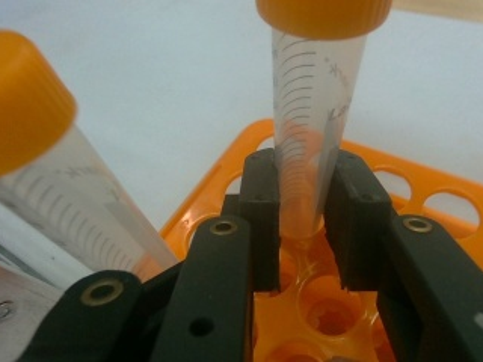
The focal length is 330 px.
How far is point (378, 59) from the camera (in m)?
0.23
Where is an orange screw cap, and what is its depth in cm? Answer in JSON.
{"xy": [17, 101], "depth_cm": 4.1}
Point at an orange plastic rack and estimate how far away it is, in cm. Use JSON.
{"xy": [319, 325], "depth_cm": 9.7}
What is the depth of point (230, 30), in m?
0.28
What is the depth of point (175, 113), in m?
0.23
